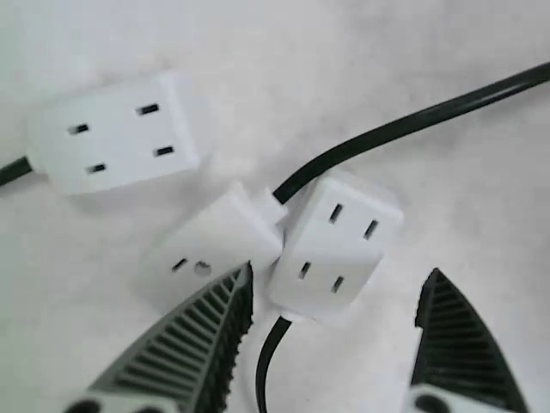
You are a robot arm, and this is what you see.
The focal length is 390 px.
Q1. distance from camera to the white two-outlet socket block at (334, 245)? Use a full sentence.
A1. The picture puts the white two-outlet socket block at (334, 245) at a depth of 12.4 centimeters.

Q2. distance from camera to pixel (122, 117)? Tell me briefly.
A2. The picture puts pixel (122, 117) at a depth of 11.1 centimeters.

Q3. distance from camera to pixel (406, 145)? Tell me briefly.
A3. The picture puts pixel (406, 145) at a depth of 12.1 centimeters.

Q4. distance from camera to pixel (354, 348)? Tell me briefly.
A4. The picture puts pixel (354, 348) at a depth of 15.7 centimeters.

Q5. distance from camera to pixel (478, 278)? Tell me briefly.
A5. The picture puts pixel (478, 278) at a depth of 14.3 centimeters.

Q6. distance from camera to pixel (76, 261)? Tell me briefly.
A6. The picture puts pixel (76, 261) at a depth of 14.1 centimeters.

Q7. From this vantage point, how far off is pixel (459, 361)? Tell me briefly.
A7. The depth of pixel (459, 361) is 8.7 centimeters.

